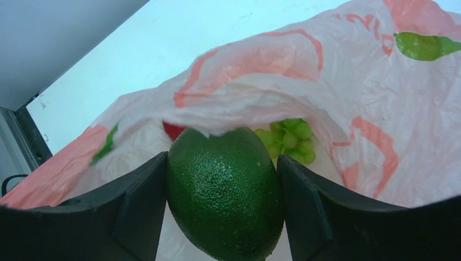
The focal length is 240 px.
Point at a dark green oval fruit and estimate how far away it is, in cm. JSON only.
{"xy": [223, 212], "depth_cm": 10.7}
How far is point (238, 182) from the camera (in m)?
0.11
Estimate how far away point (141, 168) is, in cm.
11.5
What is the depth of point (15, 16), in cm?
38.3
